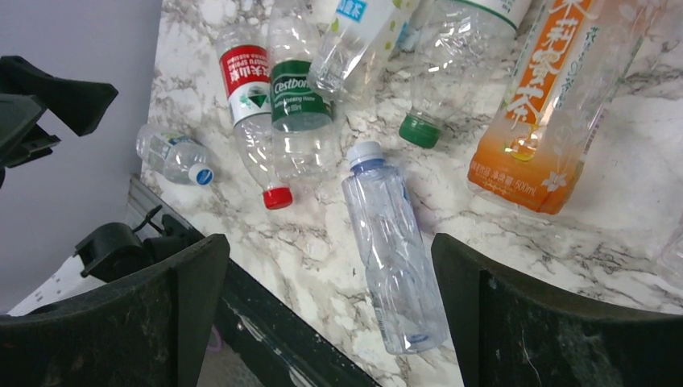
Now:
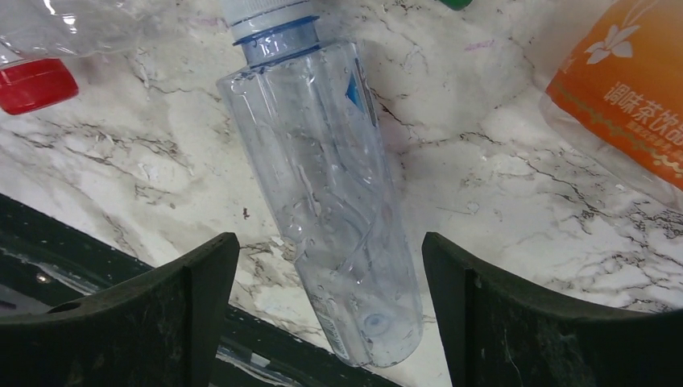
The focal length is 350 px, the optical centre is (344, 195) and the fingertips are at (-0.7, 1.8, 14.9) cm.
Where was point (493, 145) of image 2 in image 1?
[477, 217]
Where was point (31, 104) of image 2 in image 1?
[275, 202]
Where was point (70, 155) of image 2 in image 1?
[278, 241]
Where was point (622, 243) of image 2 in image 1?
[579, 280]
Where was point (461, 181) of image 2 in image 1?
[466, 240]
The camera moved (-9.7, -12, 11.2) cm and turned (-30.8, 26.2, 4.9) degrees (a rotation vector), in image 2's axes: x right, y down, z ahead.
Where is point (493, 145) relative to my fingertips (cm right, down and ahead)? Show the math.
Match in image 1: (477, 217)
Lens distortion: small
With the camera's turn undone = (477, 217) rotated by (30.8, -26.2, -4.9) degrees = (306, 11)
Parallax in x = 306 - 493 = -187 px
Pixels from centre = 306 - 344 = -38 px
Depth = (focal length * move right - pixels from centre * move ahead) / parallax = (350 * (-9.7) - (-38) * 11.2) / (-187) = (-3395 - (-425.6)) / (-187) = -2969.4 / (-187) = 15.9 cm
Right of the camera = (x - centre x) * depth / focal length = (493 - 344) * 15.9 / 350 = 6.8 cm
Down from the camera = (y - centre y) * depth / focal length = (145 - 195) * 15.9 / 350 = -2.3 cm
Offset = (right, down, depth) - fingertips = (6.8, -2.3, 15.9) - (-0.7, 1.8, 14.9) = (7.5, -4.1, 1.0) cm
Is that point where the fingertips would close? no
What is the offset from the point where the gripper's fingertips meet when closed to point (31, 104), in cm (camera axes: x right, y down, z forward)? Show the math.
Match in image 1: (275, 202)
Lens distortion: small
With the camera's turn undone = (275, 202) rotated by (30.8, -26.2, -4.9) degrees = (31, -16)
Parallax in y = -16 - 104 = -120 px
Pixels from centre = -16 - 195 = -211 px
Depth = (focal length * move down - pixels from centre * move ahead) / parallax = (350 * (-12) - (-211) * 11.2) / (-120) = (-4200 - (-2363.2)) / (-120) = -1836.8 / (-120) = 15.3 cm
Right of the camera ~ -13.9 cm
Down from the camera ~ -4.1 cm
Offset = (right, down, depth) - fingertips = (-13.9, -4.1, 15.3) - (-0.7, 1.8, 14.9) = (-13.2, -5.9, 0.4) cm
Is that point where the fingertips would close? no
